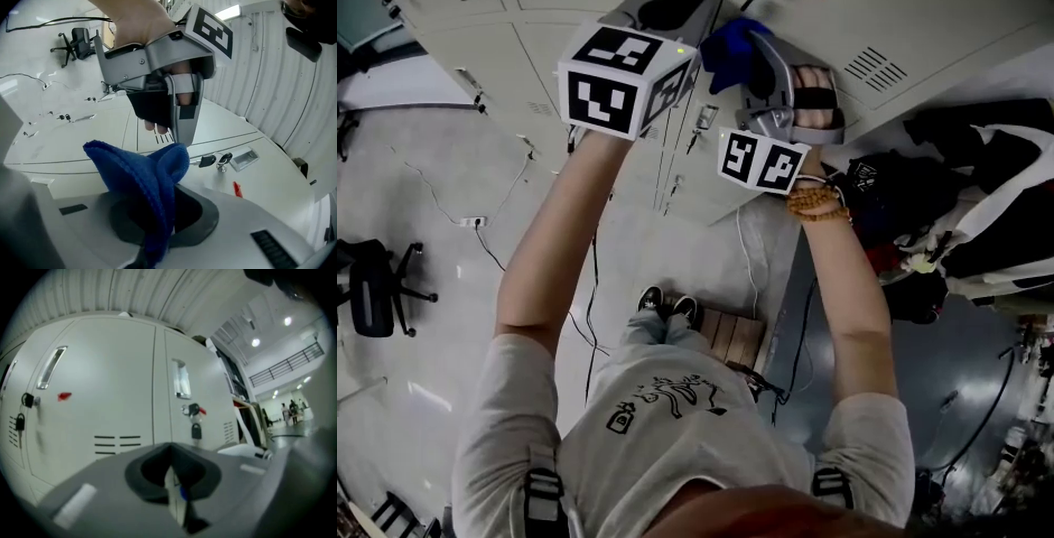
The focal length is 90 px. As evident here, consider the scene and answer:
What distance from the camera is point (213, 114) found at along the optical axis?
13.17 inches

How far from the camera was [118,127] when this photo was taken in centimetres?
22.8

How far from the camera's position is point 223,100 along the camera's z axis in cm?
153.9

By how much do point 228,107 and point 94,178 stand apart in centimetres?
192.2

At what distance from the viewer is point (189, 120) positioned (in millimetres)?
104

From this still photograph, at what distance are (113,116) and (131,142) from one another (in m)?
0.182

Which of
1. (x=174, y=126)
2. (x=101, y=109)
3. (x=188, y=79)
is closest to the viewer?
(x=188, y=79)

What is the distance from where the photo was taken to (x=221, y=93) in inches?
60.21

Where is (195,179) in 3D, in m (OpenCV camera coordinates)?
(0.043, 0.069, 0.124)

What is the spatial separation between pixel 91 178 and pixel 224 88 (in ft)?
6.733

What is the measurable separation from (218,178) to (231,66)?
6.347ft

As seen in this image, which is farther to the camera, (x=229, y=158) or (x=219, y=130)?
(x=219, y=130)

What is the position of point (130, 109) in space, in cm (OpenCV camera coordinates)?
(-15.6, -10.5, 34.0)

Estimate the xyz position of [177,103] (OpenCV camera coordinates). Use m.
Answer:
(0.011, -0.036, 0.096)

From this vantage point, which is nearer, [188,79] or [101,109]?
[188,79]

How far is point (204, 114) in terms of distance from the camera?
32.4 centimetres

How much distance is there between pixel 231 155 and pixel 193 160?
0.065 m

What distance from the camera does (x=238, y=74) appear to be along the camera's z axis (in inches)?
42.24

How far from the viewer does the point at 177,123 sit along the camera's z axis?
4.11 inches

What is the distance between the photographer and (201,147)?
0.180 m

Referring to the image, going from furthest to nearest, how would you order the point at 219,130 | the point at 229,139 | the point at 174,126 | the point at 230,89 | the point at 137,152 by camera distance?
the point at 230,89 → the point at 219,130 → the point at 229,139 → the point at 137,152 → the point at 174,126

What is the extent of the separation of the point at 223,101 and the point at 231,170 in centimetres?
186.3

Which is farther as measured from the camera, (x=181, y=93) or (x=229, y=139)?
(x=229, y=139)
